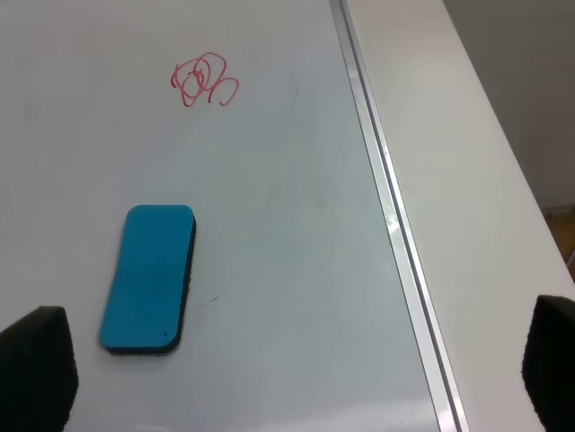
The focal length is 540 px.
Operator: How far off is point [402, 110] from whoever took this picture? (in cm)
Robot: Approximately 53.5 cm.
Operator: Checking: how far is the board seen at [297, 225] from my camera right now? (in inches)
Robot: Approximately 17.8 in.
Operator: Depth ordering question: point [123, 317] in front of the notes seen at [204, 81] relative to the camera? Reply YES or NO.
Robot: YES.
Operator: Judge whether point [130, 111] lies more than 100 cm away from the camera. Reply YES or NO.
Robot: NO.
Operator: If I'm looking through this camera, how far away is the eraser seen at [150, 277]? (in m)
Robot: Approximately 0.407 m.
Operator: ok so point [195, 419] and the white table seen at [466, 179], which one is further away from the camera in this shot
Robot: The white table seen at [466, 179].
